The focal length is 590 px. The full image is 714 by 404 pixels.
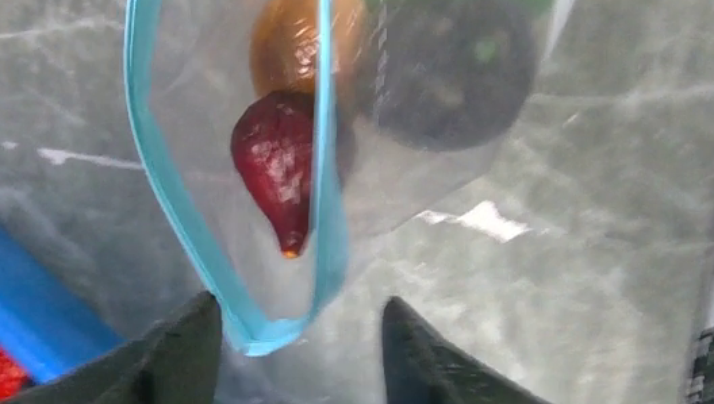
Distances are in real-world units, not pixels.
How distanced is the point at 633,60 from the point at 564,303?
0.148m

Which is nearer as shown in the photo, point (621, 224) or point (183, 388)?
point (183, 388)

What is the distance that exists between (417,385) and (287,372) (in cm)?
28.8

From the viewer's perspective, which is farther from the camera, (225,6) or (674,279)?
(225,6)

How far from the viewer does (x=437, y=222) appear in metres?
0.360

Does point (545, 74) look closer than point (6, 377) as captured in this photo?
No

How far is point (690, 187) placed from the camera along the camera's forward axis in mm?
346

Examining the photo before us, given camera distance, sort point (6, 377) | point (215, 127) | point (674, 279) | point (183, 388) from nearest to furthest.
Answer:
point (183, 388) < point (6, 377) < point (674, 279) < point (215, 127)

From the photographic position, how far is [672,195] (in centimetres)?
34.7

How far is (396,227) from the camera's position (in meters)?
0.362

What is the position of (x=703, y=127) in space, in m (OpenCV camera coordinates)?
(0.199, -0.042, 0.348)

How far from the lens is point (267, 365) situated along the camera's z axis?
36.4cm

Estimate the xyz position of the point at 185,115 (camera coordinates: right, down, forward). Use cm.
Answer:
(-11.3, -5.7, 38.2)

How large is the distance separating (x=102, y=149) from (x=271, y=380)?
0.192m

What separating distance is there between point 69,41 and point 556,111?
324 millimetres

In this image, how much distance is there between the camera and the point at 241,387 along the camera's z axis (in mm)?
365

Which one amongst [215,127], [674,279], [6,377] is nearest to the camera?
[6,377]

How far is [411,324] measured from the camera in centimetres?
11.6

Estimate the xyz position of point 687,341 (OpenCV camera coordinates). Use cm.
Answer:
(18.9, 8.0, 34.0)

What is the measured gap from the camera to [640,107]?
352 millimetres

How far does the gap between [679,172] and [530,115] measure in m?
0.090

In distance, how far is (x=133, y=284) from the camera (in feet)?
1.240

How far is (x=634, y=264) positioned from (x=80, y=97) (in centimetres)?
37.0
